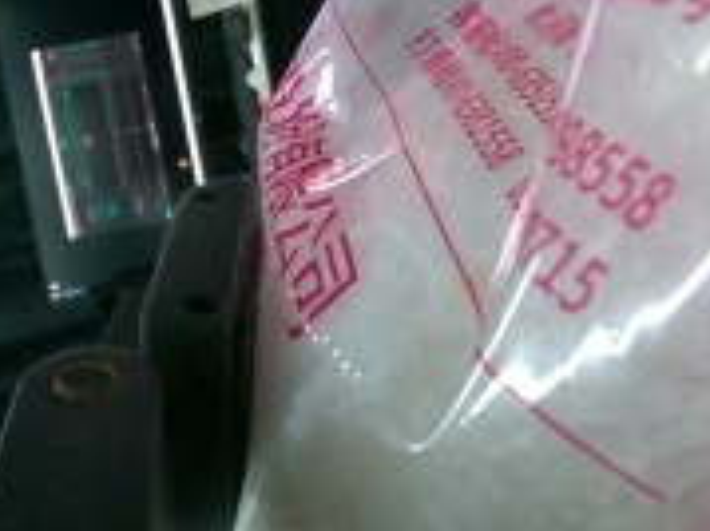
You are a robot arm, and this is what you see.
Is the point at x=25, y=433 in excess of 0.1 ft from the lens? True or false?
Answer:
true
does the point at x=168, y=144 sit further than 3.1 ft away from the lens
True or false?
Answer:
true
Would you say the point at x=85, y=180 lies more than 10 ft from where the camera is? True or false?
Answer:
false
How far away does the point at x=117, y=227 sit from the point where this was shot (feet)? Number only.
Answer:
6.8
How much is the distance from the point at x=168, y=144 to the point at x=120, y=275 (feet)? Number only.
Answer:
1.1
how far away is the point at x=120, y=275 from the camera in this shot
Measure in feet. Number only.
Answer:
6.9
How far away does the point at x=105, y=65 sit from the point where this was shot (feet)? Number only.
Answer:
6.5
